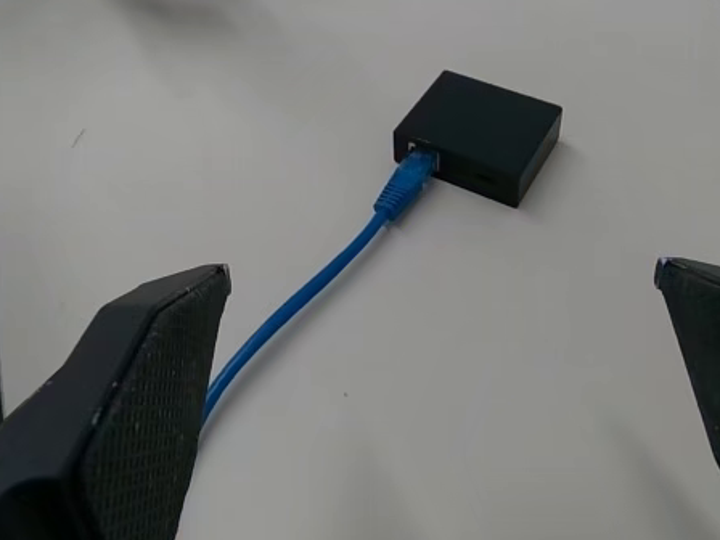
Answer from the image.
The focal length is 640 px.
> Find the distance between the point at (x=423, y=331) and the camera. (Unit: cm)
21.1 cm.
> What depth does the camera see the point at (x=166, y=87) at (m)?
0.300 m.
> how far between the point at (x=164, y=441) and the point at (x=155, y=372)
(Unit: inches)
0.3 in.
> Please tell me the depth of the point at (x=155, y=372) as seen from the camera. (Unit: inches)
2.9 in.
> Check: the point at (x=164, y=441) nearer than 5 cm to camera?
No.
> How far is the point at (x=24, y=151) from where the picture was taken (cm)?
28.4 cm.
